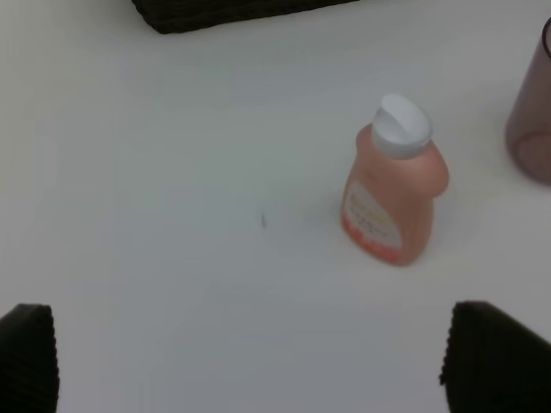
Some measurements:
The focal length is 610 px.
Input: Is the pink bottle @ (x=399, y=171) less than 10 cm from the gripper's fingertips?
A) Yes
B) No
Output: B
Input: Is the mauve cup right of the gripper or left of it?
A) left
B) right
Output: B
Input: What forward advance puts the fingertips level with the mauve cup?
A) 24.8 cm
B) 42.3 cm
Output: A
